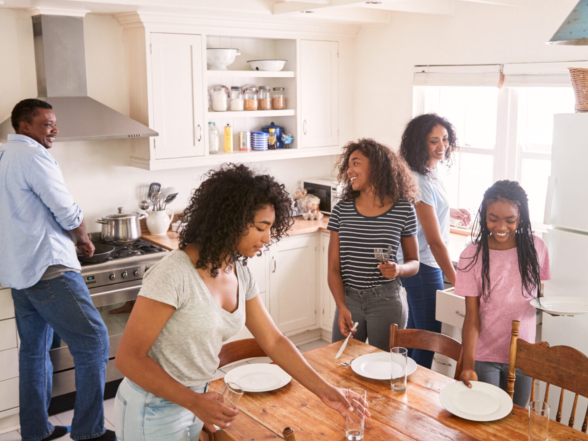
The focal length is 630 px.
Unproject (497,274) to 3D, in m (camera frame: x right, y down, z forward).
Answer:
(0.77, 0.20, 2.33)

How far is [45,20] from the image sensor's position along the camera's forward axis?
3517mm

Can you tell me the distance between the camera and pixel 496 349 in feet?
7.55

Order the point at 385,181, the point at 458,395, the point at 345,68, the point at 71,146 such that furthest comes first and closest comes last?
the point at 345,68, the point at 71,146, the point at 385,181, the point at 458,395

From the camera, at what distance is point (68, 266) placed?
3.14m

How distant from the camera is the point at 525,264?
90.9 inches

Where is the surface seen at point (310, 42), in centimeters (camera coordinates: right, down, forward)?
(12, -125, 442)

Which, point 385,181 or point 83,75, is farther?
point 83,75

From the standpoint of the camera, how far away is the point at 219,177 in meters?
1.76

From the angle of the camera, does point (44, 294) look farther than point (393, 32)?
No

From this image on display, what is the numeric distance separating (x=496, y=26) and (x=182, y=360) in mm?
2823

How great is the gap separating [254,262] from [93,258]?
1.02m

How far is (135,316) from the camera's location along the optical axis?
5.45ft

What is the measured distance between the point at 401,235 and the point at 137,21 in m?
2.12

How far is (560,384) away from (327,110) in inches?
116

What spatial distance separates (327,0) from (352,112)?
147cm

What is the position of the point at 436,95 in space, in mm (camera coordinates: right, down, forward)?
(964, -848, 4222)

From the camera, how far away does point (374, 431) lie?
72.4 inches

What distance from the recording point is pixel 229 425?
1.77 metres

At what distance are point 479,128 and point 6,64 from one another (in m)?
2.85

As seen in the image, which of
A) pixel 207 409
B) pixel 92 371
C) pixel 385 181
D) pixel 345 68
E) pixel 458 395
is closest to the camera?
pixel 207 409

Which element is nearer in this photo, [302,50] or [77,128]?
[77,128]

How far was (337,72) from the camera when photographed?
4.62 meters
